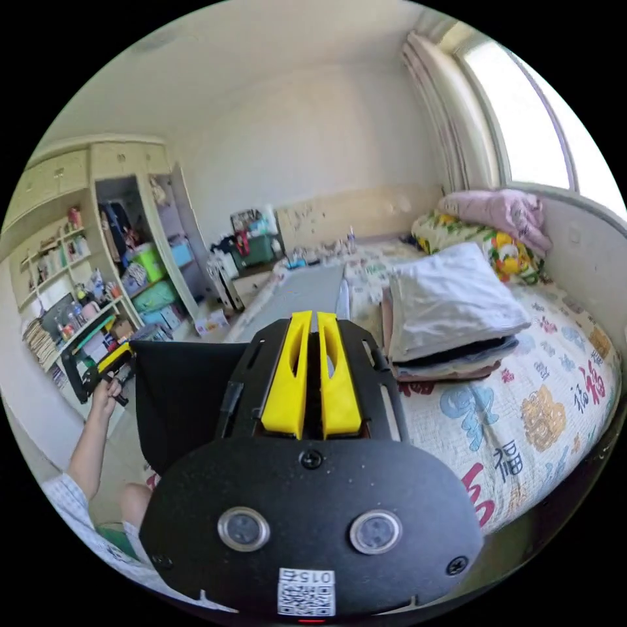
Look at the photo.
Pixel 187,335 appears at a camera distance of 6.7 ft.
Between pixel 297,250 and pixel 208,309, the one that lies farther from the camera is pixel 208,309.
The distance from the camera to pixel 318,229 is 6.3 ft.
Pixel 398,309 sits 1.7 ft from the camera.
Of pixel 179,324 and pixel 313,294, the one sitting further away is pixel 179,324.
